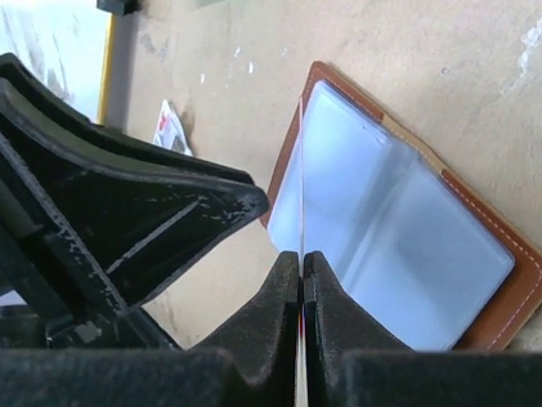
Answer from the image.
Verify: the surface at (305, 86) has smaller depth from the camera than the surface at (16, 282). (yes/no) no
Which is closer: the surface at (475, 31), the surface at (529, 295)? the surface at (529, 295)
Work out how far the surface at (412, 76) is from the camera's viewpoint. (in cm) 20.8cm
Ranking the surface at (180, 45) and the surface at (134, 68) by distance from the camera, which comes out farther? the surface at (134, 68)
